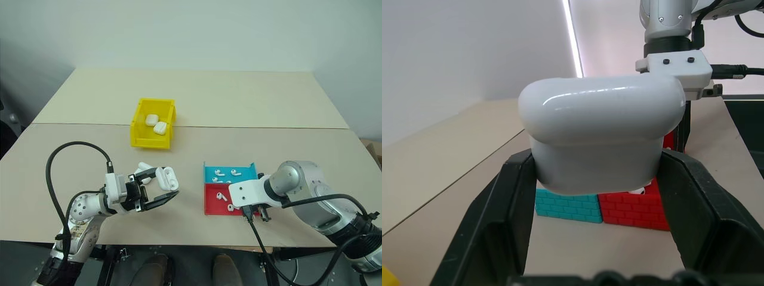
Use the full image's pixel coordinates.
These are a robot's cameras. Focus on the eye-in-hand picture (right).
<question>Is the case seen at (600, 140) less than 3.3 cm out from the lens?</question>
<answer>No.</answer>
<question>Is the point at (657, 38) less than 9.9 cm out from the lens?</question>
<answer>No.</answer>
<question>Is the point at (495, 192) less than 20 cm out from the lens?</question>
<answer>Yes.</answer>
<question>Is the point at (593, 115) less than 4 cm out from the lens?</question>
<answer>No.</answer>
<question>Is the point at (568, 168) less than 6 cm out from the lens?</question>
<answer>No.</answer>
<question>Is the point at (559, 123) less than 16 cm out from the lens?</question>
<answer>Yes.</answer>
